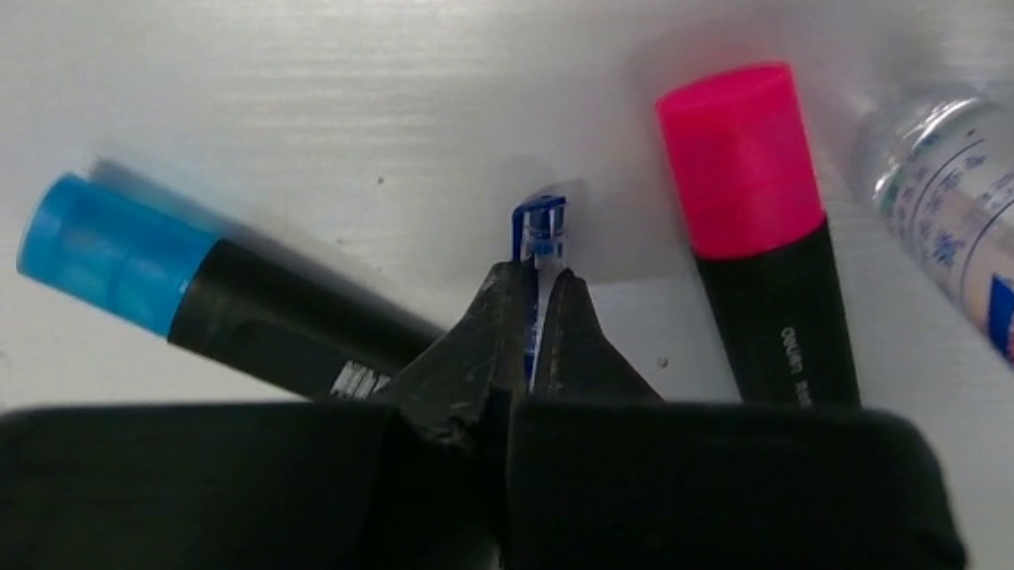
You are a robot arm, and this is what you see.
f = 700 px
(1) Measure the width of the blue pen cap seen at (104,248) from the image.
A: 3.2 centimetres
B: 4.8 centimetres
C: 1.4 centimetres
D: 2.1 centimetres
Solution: A
